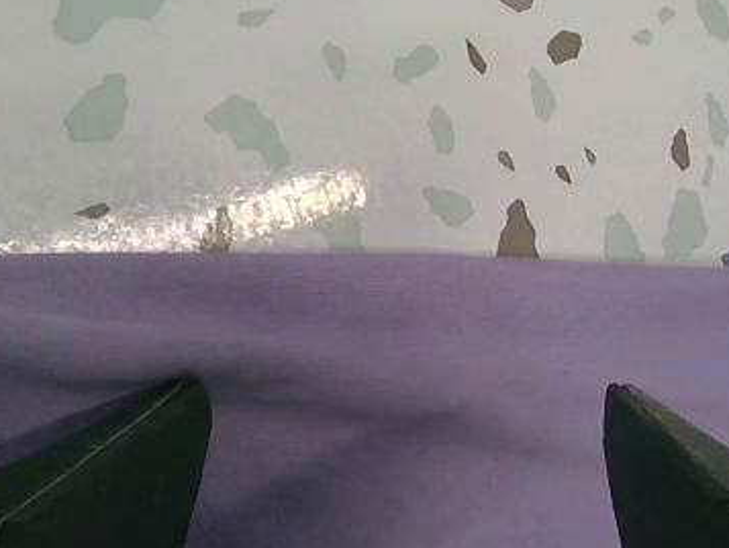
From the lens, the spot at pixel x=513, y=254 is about 0.198 m away.
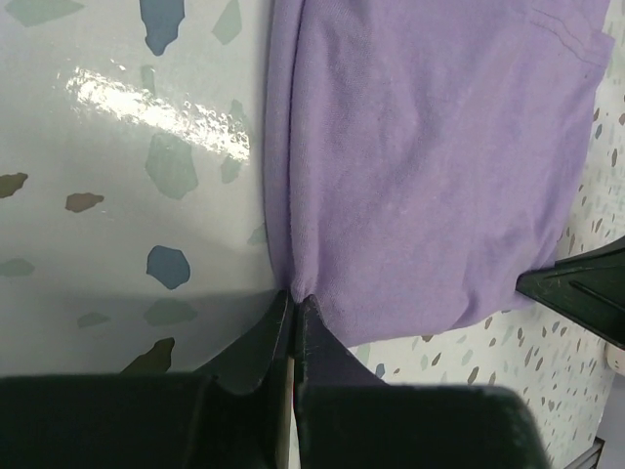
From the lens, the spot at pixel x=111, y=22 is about 0.096 m away.
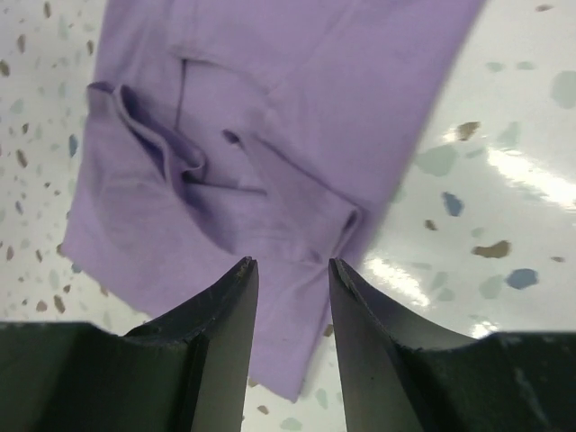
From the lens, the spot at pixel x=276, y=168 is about 0.219 m away.
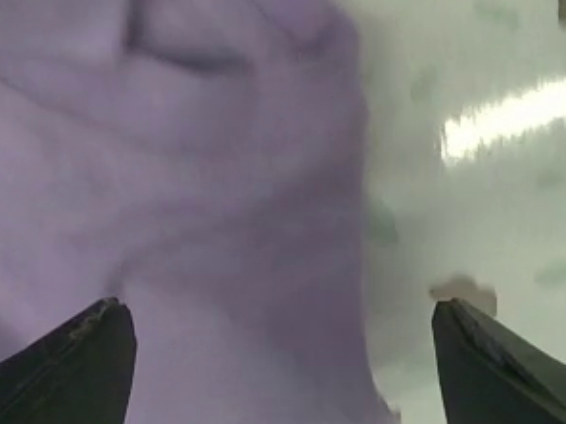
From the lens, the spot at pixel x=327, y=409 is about 0.208 m away.
